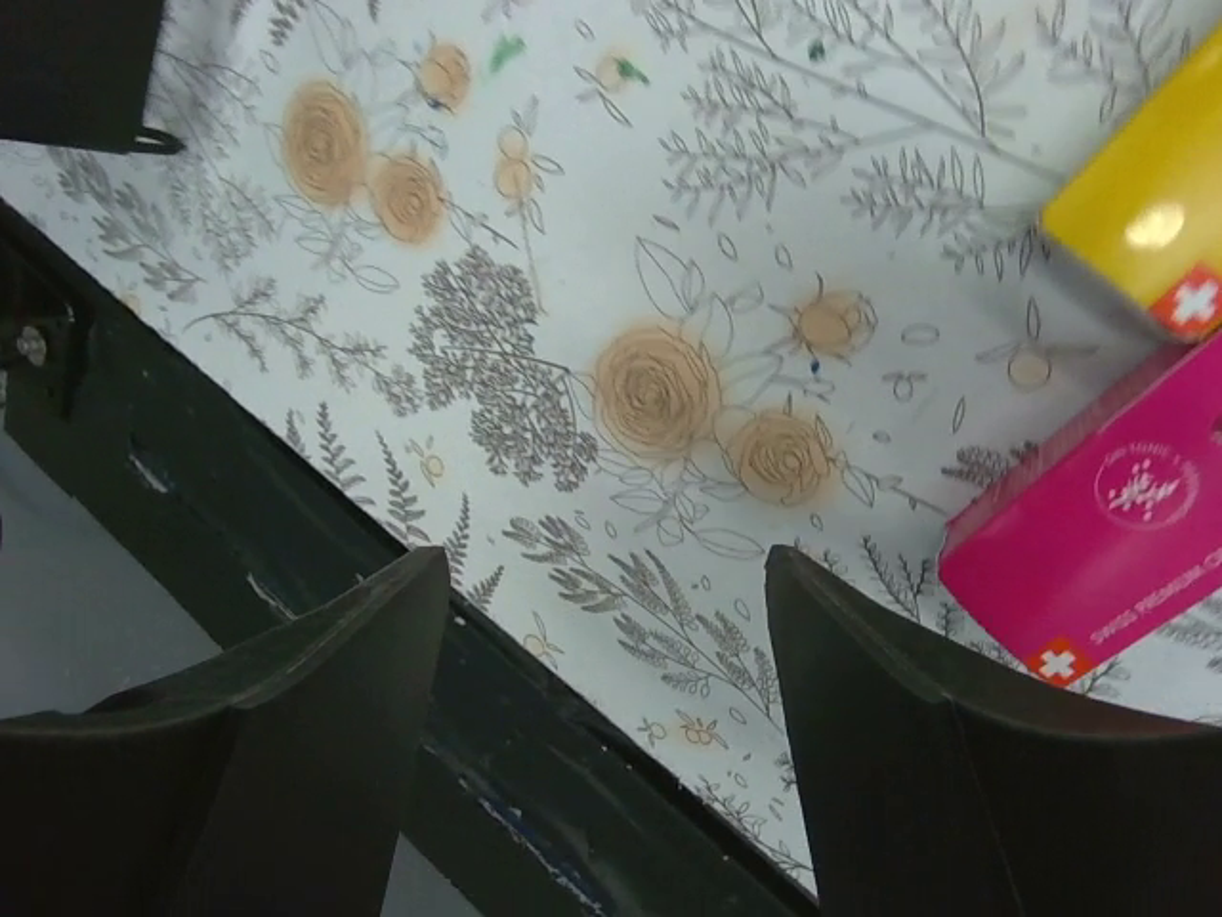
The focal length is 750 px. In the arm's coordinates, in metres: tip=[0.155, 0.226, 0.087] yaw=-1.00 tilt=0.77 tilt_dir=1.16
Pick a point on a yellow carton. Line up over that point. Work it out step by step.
Yellow carton: at (1146, 211)
Spot straight below the gripper: (735, 474)
Offset right in the image ≈ 0.084 m
Offset up in the image ≈ 0.066 m
Image right, in the arm's axes = (cos(yaw), sin(yaw)) = (cos(-1.00), sin(-1.00)) = (0.540, -0.841)
Image up, in the arm's axes = (-sin(yaw), cos(yaw)) = (0.841, 0.540)
Move = offset right × image right + offset up × image up = 0.084 × (0.540, -0.841) + 0.066 × (0.841, 0.540) = (0.101, -0.035) m
New position = tip + move = (0.155, 0.226) + (0.101, -0.035) = (0.256, 0.191) m
Distance to move = √(0.101² + (-0.035)²) = 0.107 m
Lined up to begin with (within 0.02 m)? 0.107 ≥ 0.02, so no
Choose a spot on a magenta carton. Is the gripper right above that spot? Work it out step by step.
Magenta carton: at (1127, 516)
Spot straight below the gripper: (735, 474)
Offset right in the image ≈ 0.089 m
Offset up in the image ≈ 0.012 m, after correcting for the viewing angle (in raw pixels, the point is below the landing spot)
Image right, in the arm's axes = (cos(yaw), sin(yaw)) = (cos(-1.00), sin(-1.00)) = (0.540, -0.841)
Image up, in the arm's axes = (-sin(yaw), cos(yaw)) = (0.841, 0.540)
Move = offset right × image right + offset up × image up = 0.089 × (0.540, -0.841) + 0.012 × (0.841, 0.540) = (0.058, -0.068) m
New position = tip + move = (0.155, 0.226) + (0.058, -0.068) = (0.213, 0.158) m
Distance to move = √(0.058² + (-0.068)²) = 0.089 m
Lined up (within 0.02 m)? 0.089 ≥ 0.02, so no
